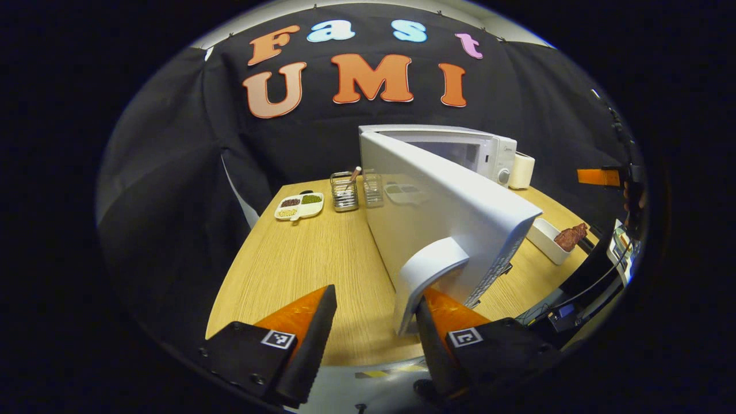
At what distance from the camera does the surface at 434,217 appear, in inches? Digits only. 5.3
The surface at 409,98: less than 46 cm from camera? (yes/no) no
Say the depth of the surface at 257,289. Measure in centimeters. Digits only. 28.5
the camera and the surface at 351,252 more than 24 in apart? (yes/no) no
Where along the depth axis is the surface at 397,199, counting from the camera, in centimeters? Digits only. 21.5
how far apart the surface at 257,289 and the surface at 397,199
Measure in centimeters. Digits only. 32.5
